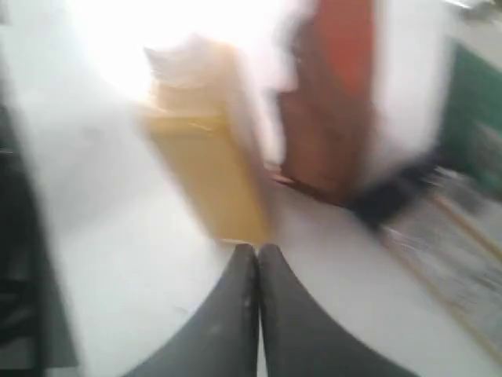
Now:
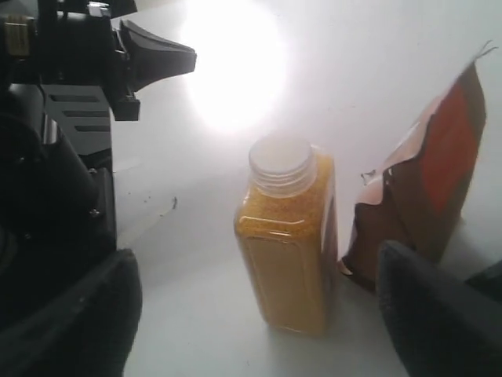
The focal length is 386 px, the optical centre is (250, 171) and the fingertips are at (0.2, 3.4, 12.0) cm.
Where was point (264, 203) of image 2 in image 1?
[170, 95]
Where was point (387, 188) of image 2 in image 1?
[299, 68]
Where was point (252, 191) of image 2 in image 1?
[156, 85]
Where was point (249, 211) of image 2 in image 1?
[155, 107]
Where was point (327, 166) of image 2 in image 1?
[225, 54]
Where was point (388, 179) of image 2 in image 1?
[299, 55]
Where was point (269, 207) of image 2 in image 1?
[177, 100]
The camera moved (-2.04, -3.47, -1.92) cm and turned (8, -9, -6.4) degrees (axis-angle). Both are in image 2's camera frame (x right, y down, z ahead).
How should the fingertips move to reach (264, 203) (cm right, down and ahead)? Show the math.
Same point in image 1: (170, 95)
Lens distortion: small
Without the rotation = (170, 95) rotated by (-8, 9, 6.4) degrees = (238, 146)
Disparity in y = 146 − 203 = -57 px
Pixels from centre = 146 − 171 = -25 px
Depth = (focal length × move down − pixels from centre × move ahead) ÷ disparity = (386 × (-3.47) − (-25) × (-1.92)) ÷ (-57) = (-1339.42 − 48) ÷ (-57) = -1387.42 ÷ (-57) = 24.3 cm
Right of the camera = (x − centre x) × depth ÷ focal length = (264 − 250) × 24.3 ÷ 386 = 0.9 cm
Down from the camera = (y − centre y) × depth ÷ focal length = (203 − 171) × 24.3 ÷ 386 = 2.0 cm
From the fingertips = (right, down, depth) − fingertips = (0.9, 2.0, 24.3) − (0.2, 3.4, 12.0) = (0.7, -1.4, 12.3) cm
Is that point where the fingertips would close? no
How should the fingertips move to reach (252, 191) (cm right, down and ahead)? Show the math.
Same point in image 1: (156, 85)
Lens distortion: small
Without the rotation = (156, 85) rotated by (-8, 9, 6.4) degrees = (226, 135)
Disparity in y = 135 − 191 = -56 px
Pixels from centre = 135 − 171 = -36 px
Depth = (focal length × move down − pixels from centre × move ahead) ÷ disparity = (386 × (-3.47) − (-36) × (-1.92)) ÷ (-56) = (-1339.42 − 69.12) ÷ (-56) = -1408.54 ÷ (-56) = 25.2 cm
Right of the camera = (x − centre x) × depth ÷ focal length = (252 − 250) × 25.2 ÷ 386 = 0.1 cm
Down from the camera = (y − centre y) × depth ÷ focal length = (191 − 171) × 25.2 ÷ 386 = 1.3 cm
From the fingertips = (right, down, depth) − fingertips = (0.1, 1.3, 25.2) − (0.2, 3.4, 12.0) = (-0.1, -2.1, 13.2) cm
Is that point where the fingertips would close? no
